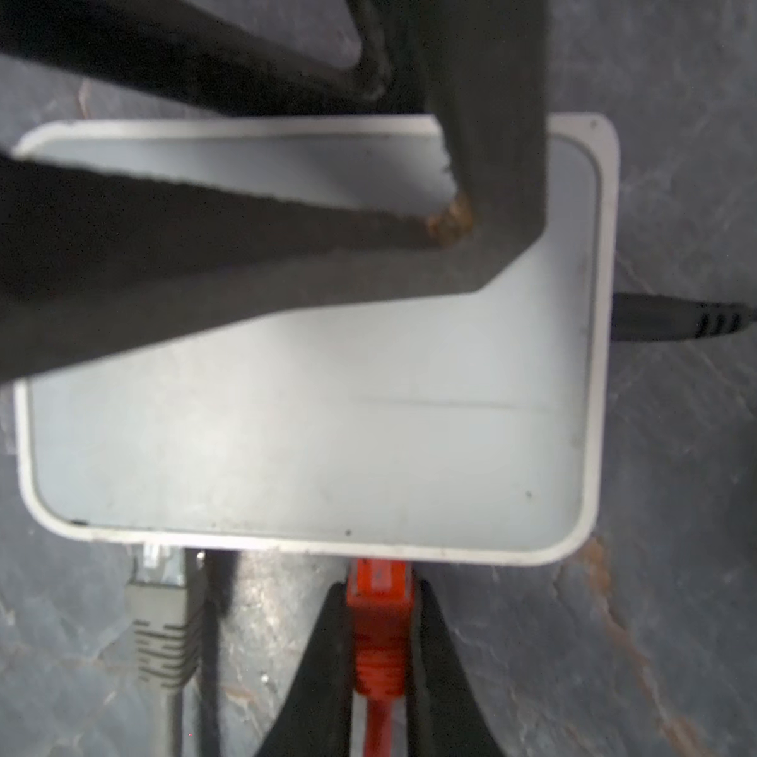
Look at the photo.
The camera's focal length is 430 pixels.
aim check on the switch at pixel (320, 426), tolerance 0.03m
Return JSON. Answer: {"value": false}
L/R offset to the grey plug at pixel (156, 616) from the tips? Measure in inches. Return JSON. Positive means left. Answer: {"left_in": 1.9}
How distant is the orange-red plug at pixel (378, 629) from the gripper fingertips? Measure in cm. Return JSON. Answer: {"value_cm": 1.4}
